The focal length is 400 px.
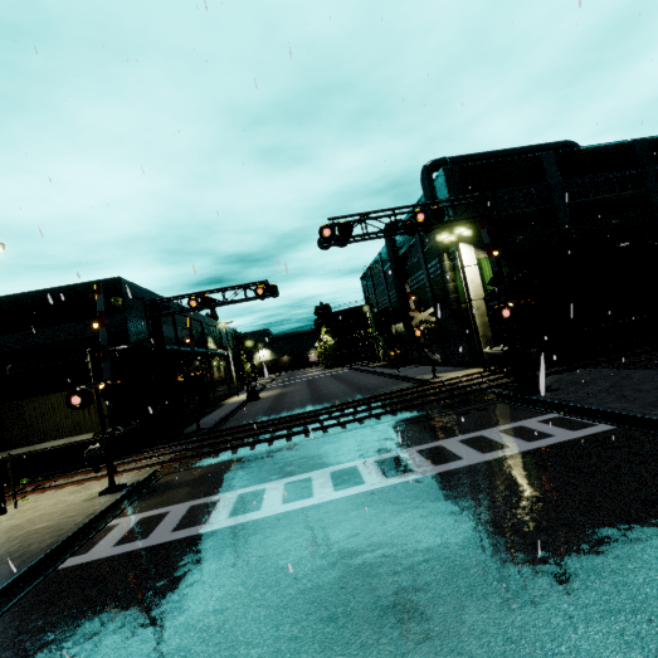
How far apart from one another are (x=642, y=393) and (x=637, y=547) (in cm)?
931

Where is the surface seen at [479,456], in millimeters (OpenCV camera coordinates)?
(4188, 3496, 10913)

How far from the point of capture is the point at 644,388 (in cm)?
1329

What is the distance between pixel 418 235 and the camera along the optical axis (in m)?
36.8

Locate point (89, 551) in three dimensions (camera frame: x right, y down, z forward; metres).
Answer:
(-5.84, 5.47, 10.26)

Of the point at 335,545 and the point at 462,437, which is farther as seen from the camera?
the point at 462,437

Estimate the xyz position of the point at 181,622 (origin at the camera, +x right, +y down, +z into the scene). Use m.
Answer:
(-2.25, 4.52, 6.37)

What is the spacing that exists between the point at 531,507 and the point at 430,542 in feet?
6.91

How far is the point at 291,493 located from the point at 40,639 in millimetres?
5760

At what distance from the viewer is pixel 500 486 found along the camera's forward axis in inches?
341

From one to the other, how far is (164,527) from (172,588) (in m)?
3.63

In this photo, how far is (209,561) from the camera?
27.0 ft

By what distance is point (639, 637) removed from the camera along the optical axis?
13.6 ft

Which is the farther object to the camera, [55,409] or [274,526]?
[55,409]

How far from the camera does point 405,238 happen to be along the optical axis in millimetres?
41251

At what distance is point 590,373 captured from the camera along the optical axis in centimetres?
1812

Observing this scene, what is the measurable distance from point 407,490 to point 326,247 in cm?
1137

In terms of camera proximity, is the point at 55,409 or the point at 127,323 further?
the point at 127,323

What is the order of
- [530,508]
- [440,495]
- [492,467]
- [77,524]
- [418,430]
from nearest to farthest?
[530,508]
[440,495]
[492,467]
[77,524]
[418,430]

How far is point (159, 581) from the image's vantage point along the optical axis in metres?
7.86

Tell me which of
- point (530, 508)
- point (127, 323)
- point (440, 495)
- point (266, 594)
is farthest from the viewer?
point (127, 323)

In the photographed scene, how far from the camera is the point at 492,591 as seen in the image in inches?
212

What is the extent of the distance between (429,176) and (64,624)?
100 feet
